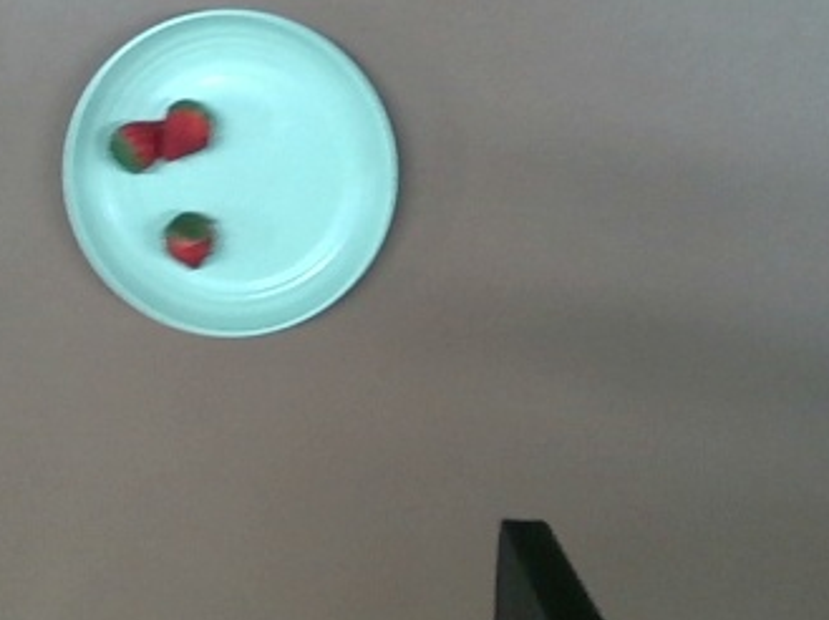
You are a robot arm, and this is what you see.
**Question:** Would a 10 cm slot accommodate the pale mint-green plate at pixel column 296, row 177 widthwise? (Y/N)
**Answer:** N

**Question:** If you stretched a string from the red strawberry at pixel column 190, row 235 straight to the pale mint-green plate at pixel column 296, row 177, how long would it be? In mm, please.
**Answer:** 74

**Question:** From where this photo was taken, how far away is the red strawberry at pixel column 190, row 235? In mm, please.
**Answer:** 593

